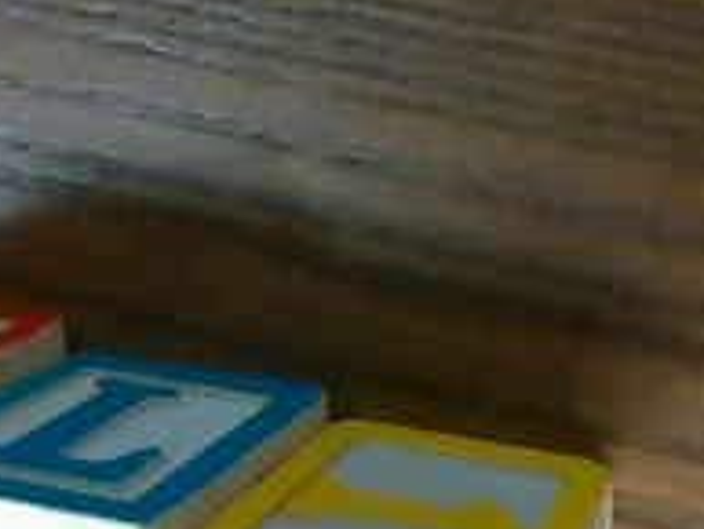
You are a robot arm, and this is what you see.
The distance from the camera to the surface at (41, 282) is 13.8 centimetres.
Along the camera's viewing axis, the surface at (293, 490) is 10.9 centimetres out.
The camera is separated from the surface at (151, 89) by 12.4 centimetres.
The surface at (424, 206) and the surface at (151, 89) sit about 3.1 centimetres from each other.
Along the camera's viewing axis, the surface at (523, 118) is 10.7 centimetres out.
In this image, the depth of the surface at (424, 206) is roughly 11.4 centimetres.
The distance separating the surface at (293, 490) and the surface at (428, 114) is roughly 3.6 centimetres.
